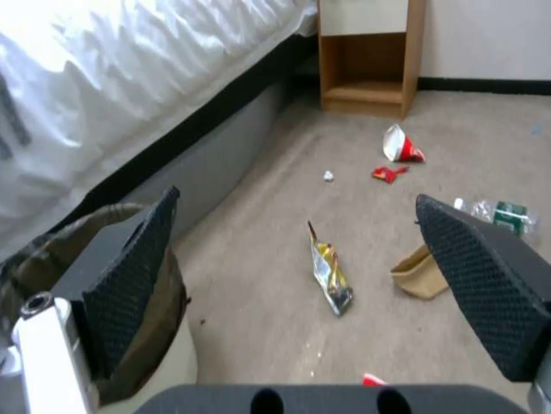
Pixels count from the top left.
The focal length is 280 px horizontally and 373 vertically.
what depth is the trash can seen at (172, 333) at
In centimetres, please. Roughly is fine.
45 centimetres
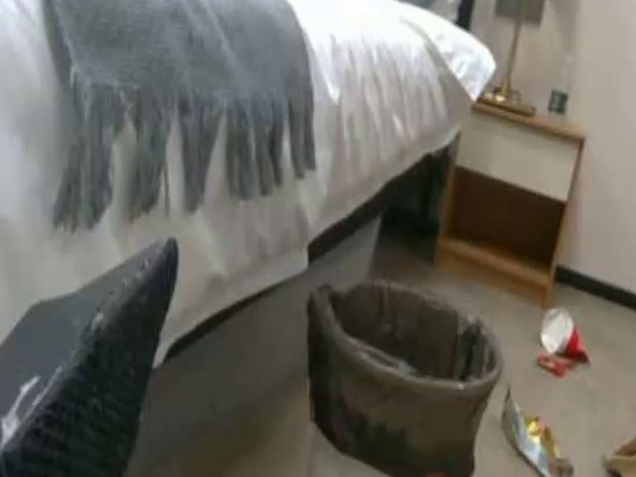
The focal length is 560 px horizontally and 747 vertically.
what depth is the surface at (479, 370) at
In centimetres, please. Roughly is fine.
75 centimetres
